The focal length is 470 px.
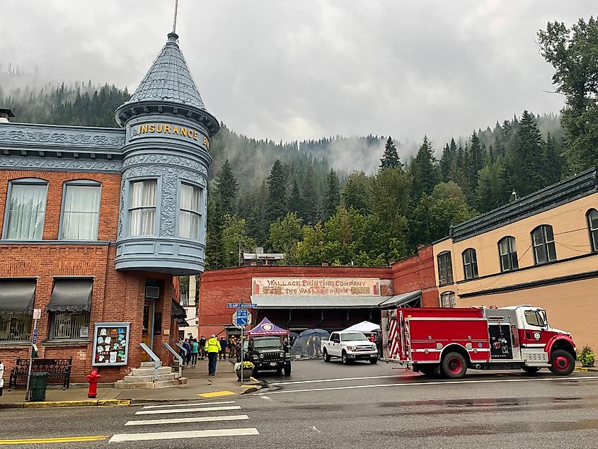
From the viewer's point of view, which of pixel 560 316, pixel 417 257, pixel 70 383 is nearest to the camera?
pixel 70 383

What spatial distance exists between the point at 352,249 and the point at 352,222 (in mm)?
5703

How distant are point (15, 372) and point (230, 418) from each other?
9.73 metres

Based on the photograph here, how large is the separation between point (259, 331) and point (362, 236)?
3277 centimetres

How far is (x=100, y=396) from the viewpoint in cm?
1369

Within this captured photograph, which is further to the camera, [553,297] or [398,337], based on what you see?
[553,297]

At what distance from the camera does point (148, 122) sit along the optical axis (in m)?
17.4

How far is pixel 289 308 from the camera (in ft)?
133

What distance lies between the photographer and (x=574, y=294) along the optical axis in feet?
75.9

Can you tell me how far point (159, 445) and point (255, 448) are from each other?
151 cm

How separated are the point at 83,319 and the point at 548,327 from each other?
56.3 ft

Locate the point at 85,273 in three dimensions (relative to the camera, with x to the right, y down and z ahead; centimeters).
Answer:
(-755, 174, 1670)

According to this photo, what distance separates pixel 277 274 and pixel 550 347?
89.9ft

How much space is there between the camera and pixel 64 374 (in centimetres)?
1538

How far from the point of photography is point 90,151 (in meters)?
17.6

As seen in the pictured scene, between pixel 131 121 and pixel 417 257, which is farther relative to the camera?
pixel 417 257

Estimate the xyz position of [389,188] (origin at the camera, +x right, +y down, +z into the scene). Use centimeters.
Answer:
(1309, -517, 6831)

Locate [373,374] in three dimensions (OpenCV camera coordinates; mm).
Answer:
(3149, 6373, 20031)

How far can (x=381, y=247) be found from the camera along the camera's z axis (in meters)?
63.1

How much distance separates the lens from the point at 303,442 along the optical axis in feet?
23.4

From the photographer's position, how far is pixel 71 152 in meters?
17.4

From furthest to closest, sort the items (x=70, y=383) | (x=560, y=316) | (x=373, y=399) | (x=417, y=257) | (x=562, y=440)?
(x=417, y=257)
(x=560, y=316)
(x=70, y=383)
(x=373, y=399)
(x=562, y=440)

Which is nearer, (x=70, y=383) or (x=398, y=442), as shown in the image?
(x=398, y=442)
